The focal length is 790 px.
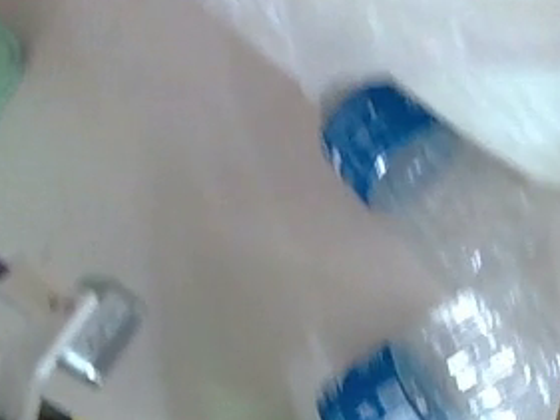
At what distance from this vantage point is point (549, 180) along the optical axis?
1.340 feet

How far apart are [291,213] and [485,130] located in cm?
18.6

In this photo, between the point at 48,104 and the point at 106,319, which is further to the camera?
the point at 48,104

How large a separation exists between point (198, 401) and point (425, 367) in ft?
0.57

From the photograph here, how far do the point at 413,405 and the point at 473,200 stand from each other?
12.8 cm

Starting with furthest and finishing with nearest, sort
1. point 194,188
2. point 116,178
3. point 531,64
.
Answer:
point 116,178, point 194,188, point 531,64

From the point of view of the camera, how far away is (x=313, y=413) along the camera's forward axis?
46.0 cm

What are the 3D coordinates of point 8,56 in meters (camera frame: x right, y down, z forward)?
(-0.231, -0.130, 0.646)

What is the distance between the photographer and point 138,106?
1.932 feet

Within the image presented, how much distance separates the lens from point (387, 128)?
0.41 metres

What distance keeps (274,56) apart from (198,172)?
33.7 cm

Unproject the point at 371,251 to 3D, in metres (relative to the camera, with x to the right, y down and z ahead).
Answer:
(0.053, 0.024, 0.468)

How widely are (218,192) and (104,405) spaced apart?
16.2cm

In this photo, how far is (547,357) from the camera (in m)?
0.41

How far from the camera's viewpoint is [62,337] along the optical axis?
1.121 ft

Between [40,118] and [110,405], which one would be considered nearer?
[110,405]

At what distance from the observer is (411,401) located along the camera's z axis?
0.37 m

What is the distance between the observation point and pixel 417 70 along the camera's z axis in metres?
0.21

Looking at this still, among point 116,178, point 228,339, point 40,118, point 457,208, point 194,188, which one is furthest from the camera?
point 40,118

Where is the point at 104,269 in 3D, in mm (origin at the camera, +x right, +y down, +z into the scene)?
(-127, 42, 564)

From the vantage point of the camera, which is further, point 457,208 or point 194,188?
point 194,188

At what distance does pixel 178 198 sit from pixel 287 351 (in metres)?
0.14

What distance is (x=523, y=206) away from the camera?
0.43 meters
